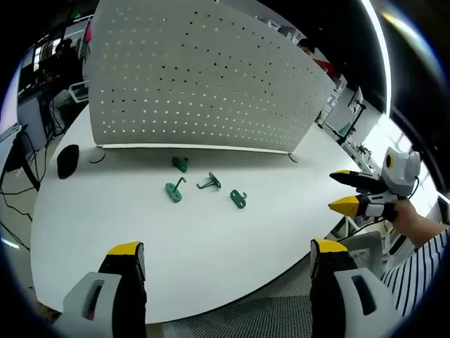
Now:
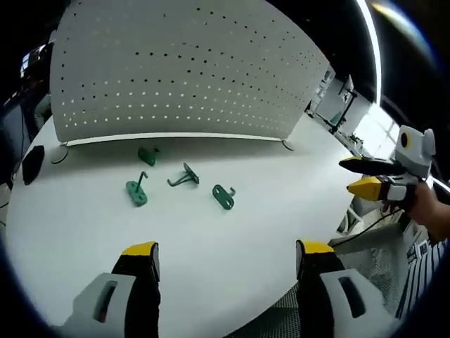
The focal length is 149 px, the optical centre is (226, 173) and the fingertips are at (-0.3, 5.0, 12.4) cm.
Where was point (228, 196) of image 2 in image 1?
[242, 199]
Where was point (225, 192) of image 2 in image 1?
[240, 195]
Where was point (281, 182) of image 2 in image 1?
[285, 190]
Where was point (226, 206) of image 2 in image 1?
[239, 206]
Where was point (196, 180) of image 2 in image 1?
[218, 185]
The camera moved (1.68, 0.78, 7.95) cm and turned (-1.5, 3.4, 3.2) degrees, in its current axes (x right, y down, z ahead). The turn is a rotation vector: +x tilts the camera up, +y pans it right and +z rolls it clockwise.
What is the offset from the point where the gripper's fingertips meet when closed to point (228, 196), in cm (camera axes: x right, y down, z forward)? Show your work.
In image 1: (242, 199)
Lens distortion: small
Without the rotation = (242, 199) rotated by (1.5, -3.4, -3.2) degrees = (234, 194)
Disparity in x = 234 − 228 = 6 px, too small to triangulate
Depth by eye ≈ 22.8 cm
Right of the camera = (x − centre x) × depth ÷ focal length = (228 − 226) × 22.8 ÷ 149 = 0.3 cm
Down from the camera = (y − centre y) × depth ÷ focal length = (196 − 173) × 22.8 ÷ 149 = 3.5 cm
Offset = (right, down, depth) − fingertips = (0.3, 3.5, 22.8) − (-0.3, 5.0, 12.4) = (0.6, -1.5, 10.4) cm
If I closed now, would that point be between the fingertips? no
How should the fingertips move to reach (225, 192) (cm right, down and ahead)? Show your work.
In image 1: (240, 195)
Lens distortion: small
Without the rotation = (240, 195) rotated by (1.5, -3.4, -3.2) degrees = (232, 190)
Disparity in x = 232 − 225 = 7 px, too small to triangulate
Depth by eye ≈ 23.0 cm
Right of the camera = (x − centre x) × depth ÷ focal length = (225 − 226) × 23.0 ÷ 149 = -0.2 cm
Down from the camera = (y − centre y) × depth ÷ focal length = (192 − 173) × 23.0 ÷ 149 = 2.9 cm
Offset = (right, down, depth) − fingertips = (-0.2, 2.9, 23.0) − (-0.3, 5.0, 12.4) = (0.1, -2.1, 10.6) cm
If I closed now, would that point be between the fingertips? no
